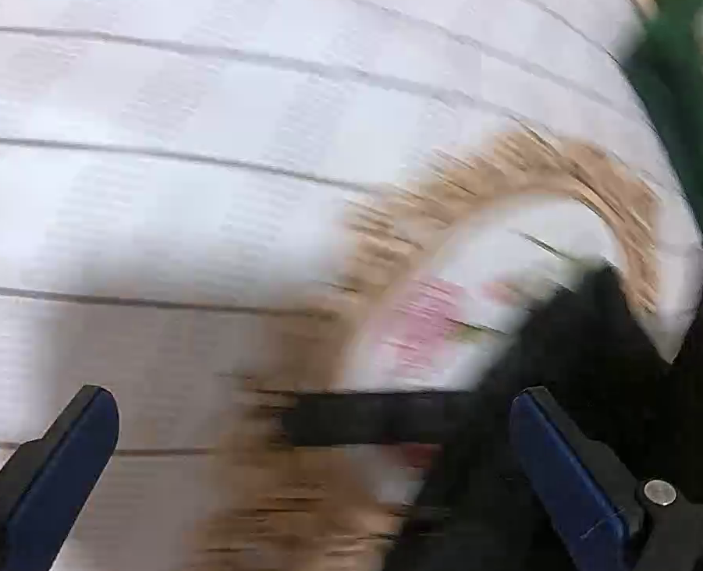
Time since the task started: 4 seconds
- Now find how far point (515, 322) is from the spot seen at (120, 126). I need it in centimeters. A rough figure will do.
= 21
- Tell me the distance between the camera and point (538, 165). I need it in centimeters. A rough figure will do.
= 25
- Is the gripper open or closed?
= It is open.
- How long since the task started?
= The task started 4 seconds ago.
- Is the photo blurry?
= Yes, the photo is blurry.
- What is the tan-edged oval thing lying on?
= A white surface with dark lines
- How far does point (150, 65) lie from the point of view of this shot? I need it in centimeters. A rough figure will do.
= 18
